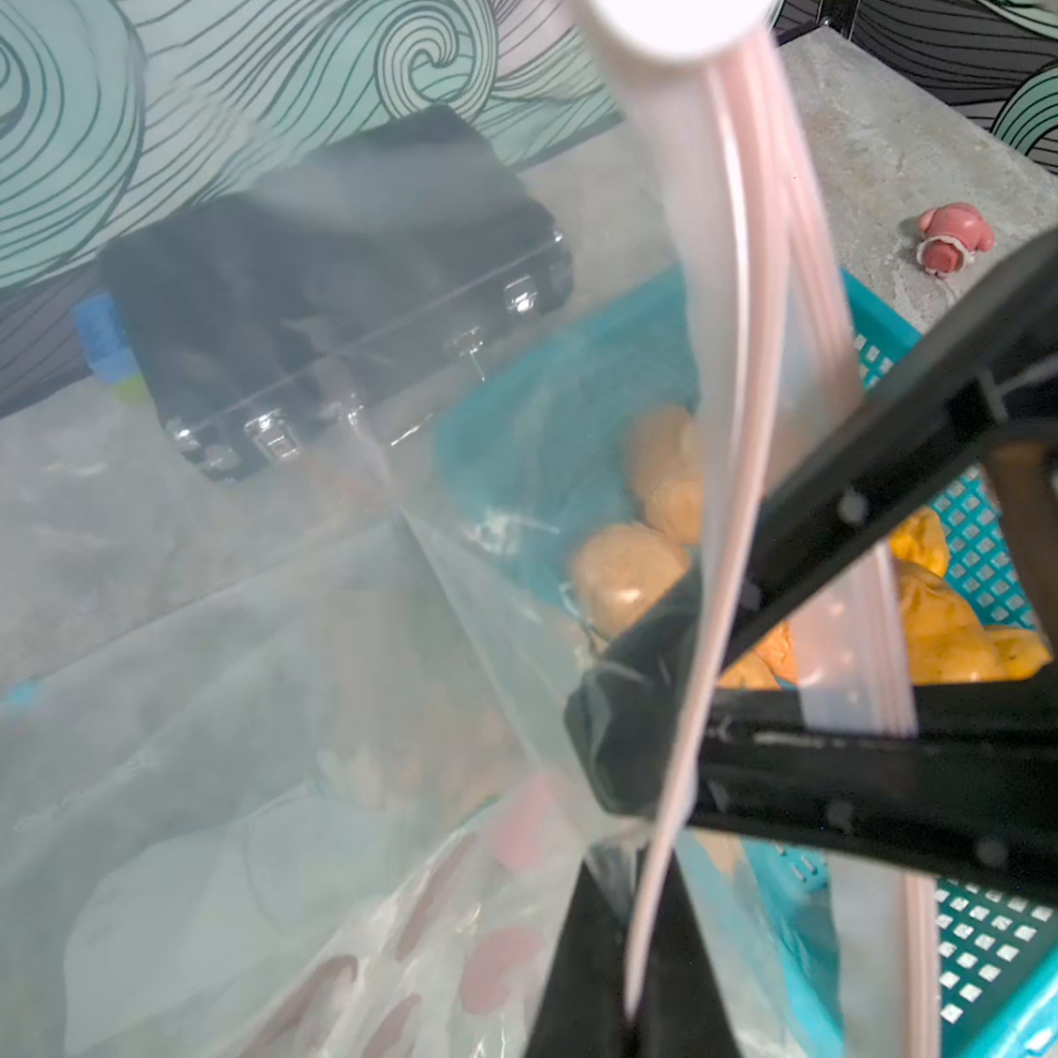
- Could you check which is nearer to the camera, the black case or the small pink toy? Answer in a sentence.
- Of the black case and the small pink toy, the camera is closer to the black case.
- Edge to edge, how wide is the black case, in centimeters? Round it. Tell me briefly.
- Measured across, the black case comes to 30 cm.
